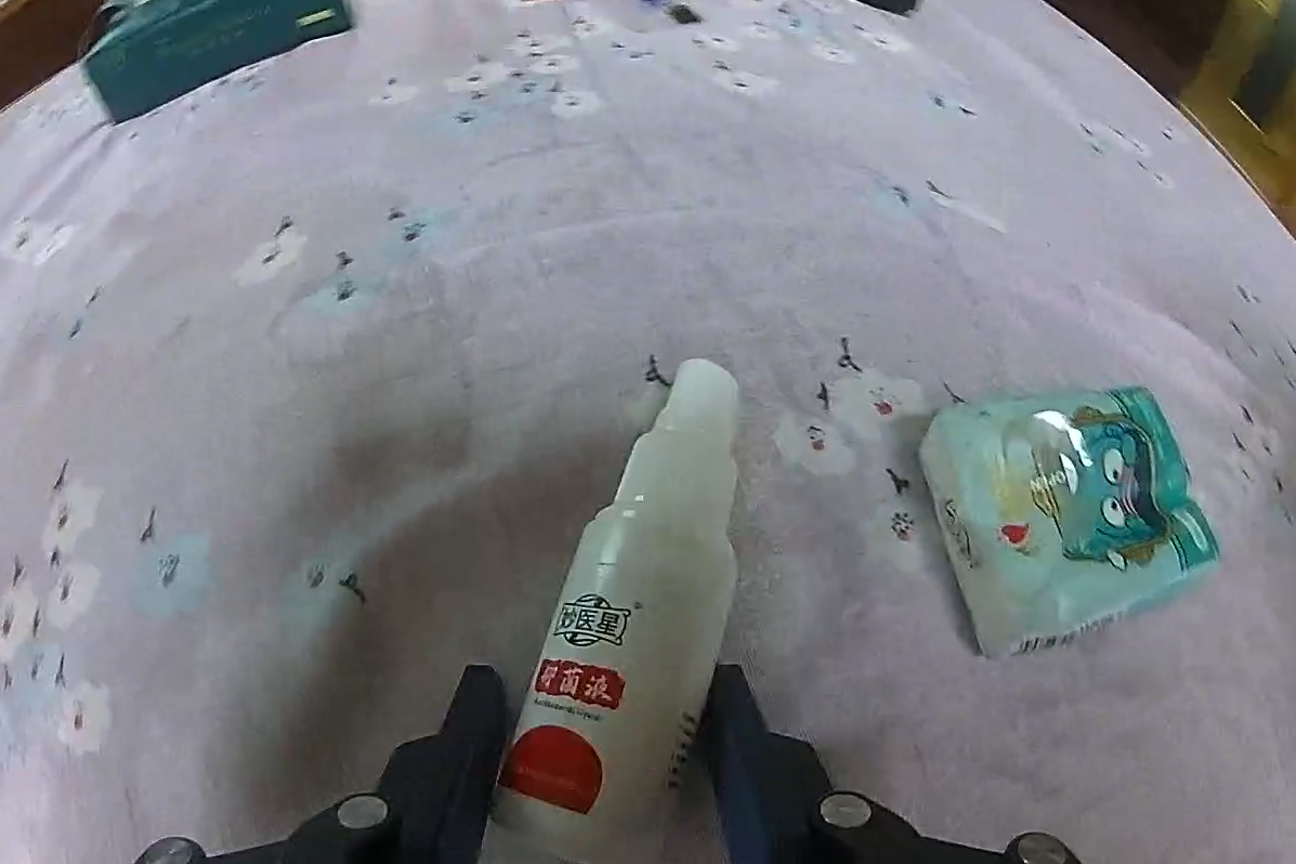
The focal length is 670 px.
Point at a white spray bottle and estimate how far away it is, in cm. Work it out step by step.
Location: (640, 614)
Opposite edges: (563, 585), (723, 640)
Size in the image = √((723 - 563)² + (640 - 585)²) = 169 px
Actual size ≈ 2.8 cm
Distance from the camera = focal length × actual size / size in the image = 670 × 2.8 / 169 = 11.1 cm
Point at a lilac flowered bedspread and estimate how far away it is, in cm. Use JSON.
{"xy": [500, 226], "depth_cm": 18.1}
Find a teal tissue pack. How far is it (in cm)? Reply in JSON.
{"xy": [1070, 516], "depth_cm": 11.9}
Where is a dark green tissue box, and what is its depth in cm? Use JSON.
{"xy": [219, 20], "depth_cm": 21.9}
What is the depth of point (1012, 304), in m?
0.166
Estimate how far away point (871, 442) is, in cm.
14.8
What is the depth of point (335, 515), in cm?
14.4
